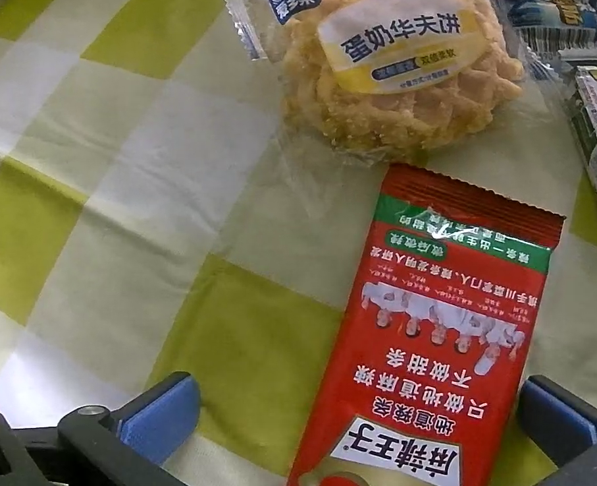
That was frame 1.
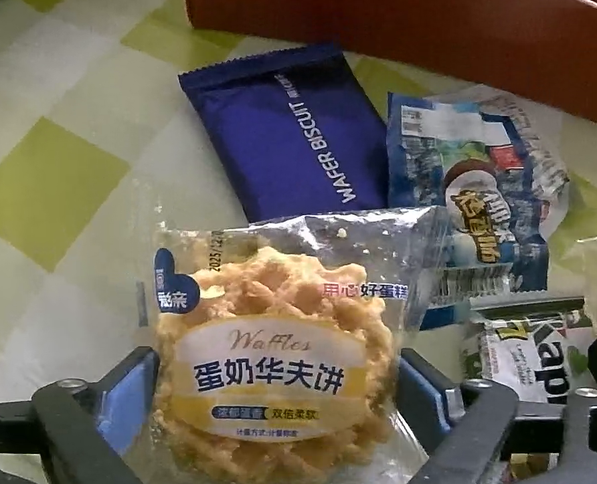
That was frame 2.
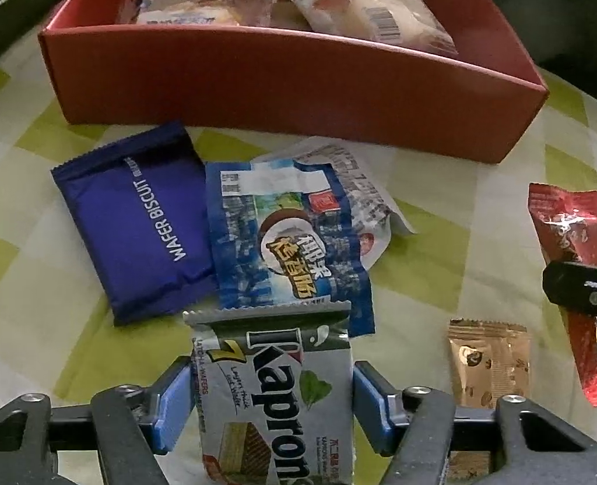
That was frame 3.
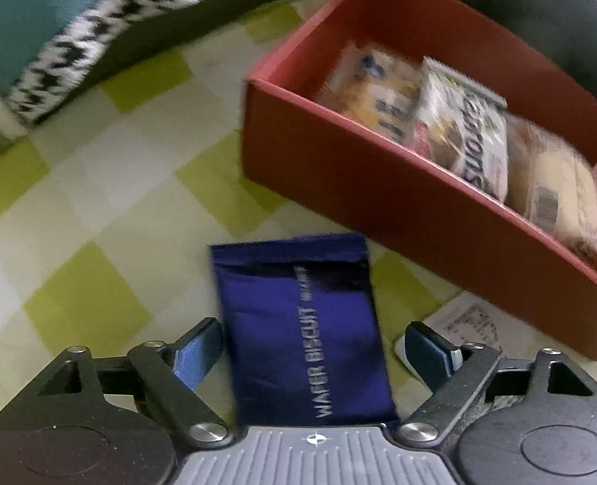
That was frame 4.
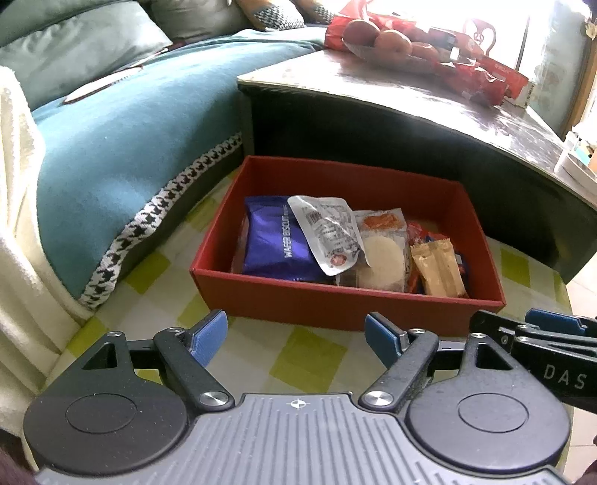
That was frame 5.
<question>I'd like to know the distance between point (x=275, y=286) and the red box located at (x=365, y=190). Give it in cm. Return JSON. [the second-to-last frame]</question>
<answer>{"estimate_cm": 5.9}</answer>
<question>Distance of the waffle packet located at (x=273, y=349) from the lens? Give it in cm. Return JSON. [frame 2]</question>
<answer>{"estimate_cm": 12.9}</answer>
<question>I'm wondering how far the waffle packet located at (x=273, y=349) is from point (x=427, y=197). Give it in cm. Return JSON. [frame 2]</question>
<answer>{"estimate_cm": 9.1}</answer>
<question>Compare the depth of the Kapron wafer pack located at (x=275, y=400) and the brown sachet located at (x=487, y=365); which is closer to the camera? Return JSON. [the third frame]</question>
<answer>{"estimate": "Kapron wafer pack"}</answer>
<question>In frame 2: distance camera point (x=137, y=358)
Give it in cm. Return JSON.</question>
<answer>{"estimate_cm": 12.4}</answer>
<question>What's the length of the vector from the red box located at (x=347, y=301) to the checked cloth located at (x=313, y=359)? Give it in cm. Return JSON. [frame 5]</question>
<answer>{"estimate_cm": 6.8}</answer>
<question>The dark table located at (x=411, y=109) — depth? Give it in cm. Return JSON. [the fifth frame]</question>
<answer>{"estimate_cm": 29.5}</answer>
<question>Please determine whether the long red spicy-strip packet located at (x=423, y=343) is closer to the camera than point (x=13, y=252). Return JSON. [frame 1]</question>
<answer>{"estimate": true}</answer>
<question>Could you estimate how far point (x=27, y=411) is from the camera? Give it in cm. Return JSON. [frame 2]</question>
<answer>{"estimate_cm": 8.7}</answer>
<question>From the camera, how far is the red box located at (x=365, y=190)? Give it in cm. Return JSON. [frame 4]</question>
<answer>{"estimate_cm": 15.5}</answer>
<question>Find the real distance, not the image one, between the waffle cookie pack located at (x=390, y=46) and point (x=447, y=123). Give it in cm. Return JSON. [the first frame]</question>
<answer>{"estimate_cm": 3.1}</answer>
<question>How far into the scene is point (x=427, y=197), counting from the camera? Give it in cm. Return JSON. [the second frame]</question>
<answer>{"estimate_cm": 18.5}</answer>
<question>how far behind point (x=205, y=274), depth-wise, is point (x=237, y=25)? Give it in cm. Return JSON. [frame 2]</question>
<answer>{"estimate_cm": 9.3}</answer>
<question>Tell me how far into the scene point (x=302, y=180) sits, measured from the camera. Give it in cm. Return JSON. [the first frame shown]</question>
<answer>{"estimate_cm": 16.6}</answer>
